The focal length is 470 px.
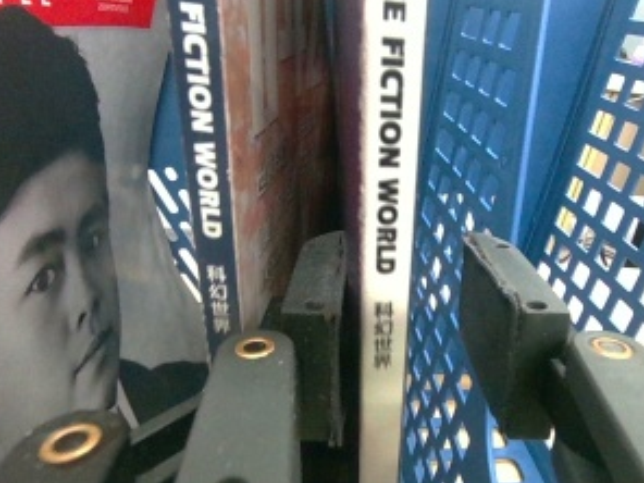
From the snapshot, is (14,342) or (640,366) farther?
(14,342)

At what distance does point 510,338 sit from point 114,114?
18.4 centimetres

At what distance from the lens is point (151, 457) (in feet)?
0.217

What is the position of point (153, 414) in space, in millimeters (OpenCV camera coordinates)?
(-79, 82, 228)

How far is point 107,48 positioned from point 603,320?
0.248 meters

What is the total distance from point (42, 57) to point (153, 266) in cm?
11.8

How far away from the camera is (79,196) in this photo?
0.589ft

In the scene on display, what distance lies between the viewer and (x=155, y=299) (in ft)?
0.805

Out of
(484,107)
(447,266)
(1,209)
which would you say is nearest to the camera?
(1,209)

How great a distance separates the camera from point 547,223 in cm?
27.2

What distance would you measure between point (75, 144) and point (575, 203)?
9.39 inches

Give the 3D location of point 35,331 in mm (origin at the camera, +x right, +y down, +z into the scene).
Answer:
(-89, 28, 154)

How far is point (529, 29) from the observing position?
15.0cm

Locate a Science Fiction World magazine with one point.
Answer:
(388, 203)

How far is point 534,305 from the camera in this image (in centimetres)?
7.5

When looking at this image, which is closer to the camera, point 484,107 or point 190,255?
point 484,107

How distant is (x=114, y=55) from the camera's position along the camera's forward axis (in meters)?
0.191

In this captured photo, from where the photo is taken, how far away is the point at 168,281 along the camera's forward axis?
0.865 feet
